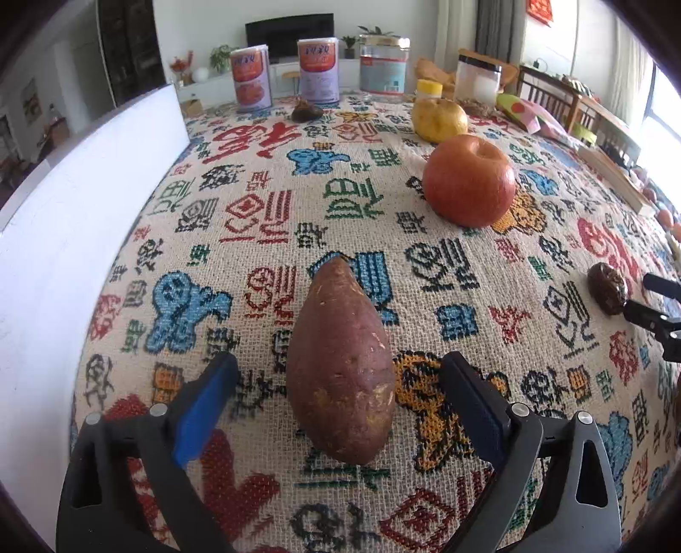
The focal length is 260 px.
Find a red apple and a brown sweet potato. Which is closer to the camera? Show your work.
Red apple: at (469, 177), depth ~ 13.8 cm
Brown sweet potato: at (339, 363), depth ~ 7.5 cm
Comparison: 7.5 < 13.8
Closer: brown sweet potato
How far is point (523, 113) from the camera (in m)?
0.324
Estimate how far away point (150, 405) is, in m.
0.099
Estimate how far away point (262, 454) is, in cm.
9.0
